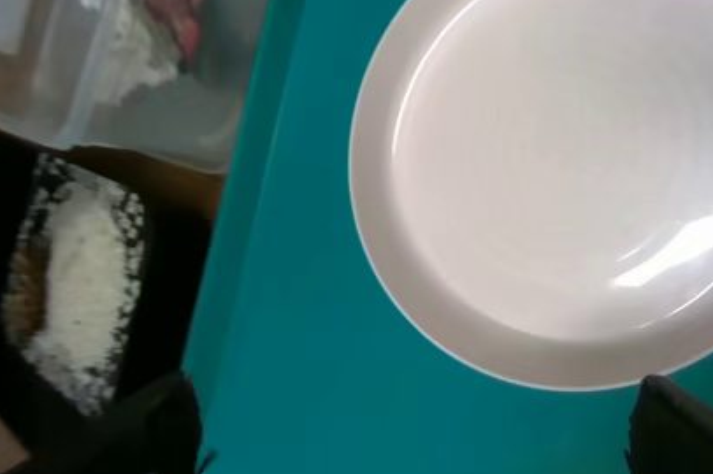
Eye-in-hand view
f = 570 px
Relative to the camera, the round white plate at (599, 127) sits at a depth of 22.2 cm.
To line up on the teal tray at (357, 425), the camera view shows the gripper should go down.
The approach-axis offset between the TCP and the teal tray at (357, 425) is 13.2 cm.
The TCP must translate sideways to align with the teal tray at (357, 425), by 2.8 cm left.
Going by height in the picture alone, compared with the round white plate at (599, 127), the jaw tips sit lower.
